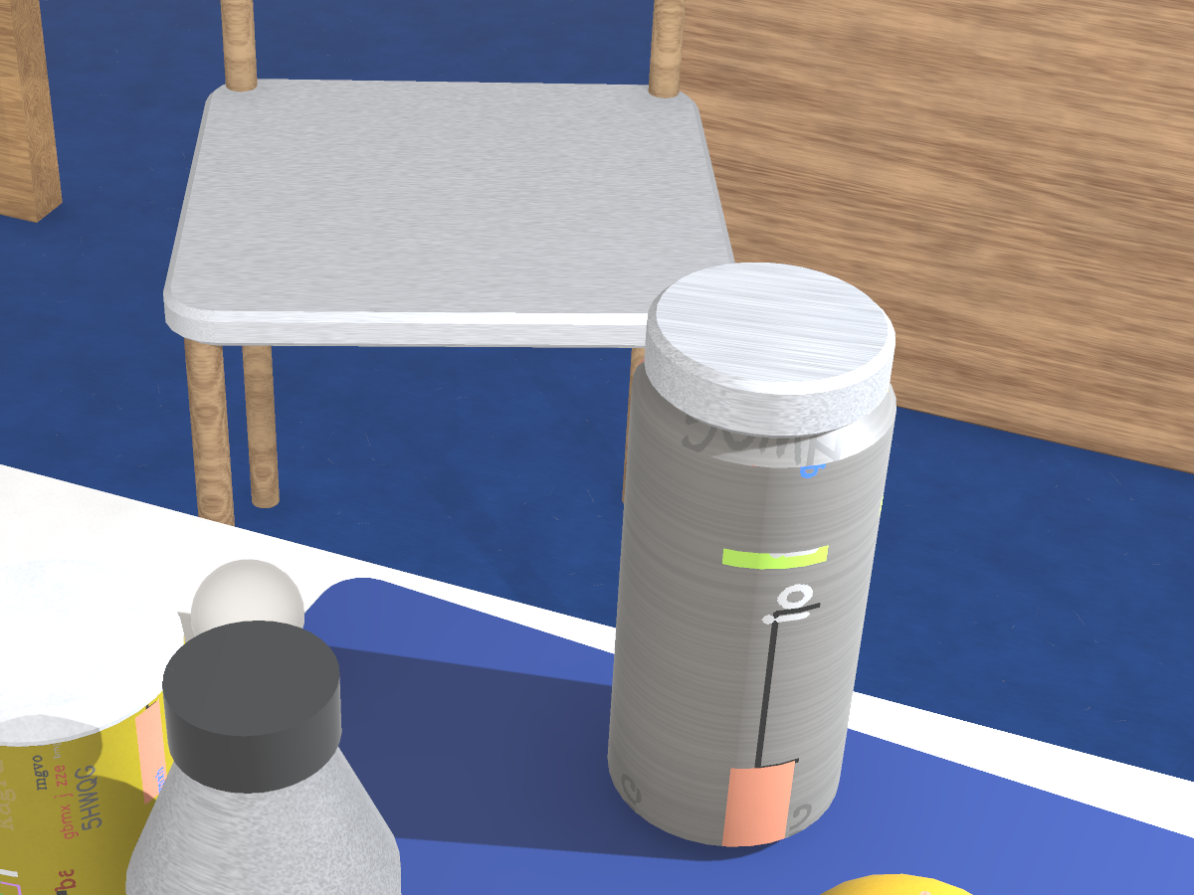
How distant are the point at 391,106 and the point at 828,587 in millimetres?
1382

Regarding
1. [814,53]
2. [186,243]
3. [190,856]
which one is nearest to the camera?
[190,856]

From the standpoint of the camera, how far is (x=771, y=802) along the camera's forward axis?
51.9 centimetres

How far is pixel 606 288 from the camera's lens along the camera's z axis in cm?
155.8

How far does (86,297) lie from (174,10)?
86.3cm

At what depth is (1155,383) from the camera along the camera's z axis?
215.7cm

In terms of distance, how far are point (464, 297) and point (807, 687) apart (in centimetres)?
106.1

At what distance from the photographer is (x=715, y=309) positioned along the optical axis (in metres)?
0.476

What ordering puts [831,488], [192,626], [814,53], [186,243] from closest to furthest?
[831,488] < [192,626] < [186,243] < [814,53]

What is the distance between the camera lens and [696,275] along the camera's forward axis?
0.488m

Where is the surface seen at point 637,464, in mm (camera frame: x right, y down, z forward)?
(10, 4, 483)

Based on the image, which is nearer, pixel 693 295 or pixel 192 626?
pixel 693 295

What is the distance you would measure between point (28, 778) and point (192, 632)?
0.223 m

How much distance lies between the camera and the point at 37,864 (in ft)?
1.266

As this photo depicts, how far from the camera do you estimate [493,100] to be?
1.824 meters

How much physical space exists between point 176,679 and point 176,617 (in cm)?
5.2

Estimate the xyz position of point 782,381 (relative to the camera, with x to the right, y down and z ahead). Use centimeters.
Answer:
(4.1, -1.5, 45.1)

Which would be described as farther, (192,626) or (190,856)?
(192,626)

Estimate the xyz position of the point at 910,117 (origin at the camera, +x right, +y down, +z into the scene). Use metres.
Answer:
(0.322, -0.338, 2.094)

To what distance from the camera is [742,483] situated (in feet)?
1.515

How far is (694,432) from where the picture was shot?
46.4 centimetres

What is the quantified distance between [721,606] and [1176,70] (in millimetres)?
1632

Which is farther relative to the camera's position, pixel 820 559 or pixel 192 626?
pixel 192 626
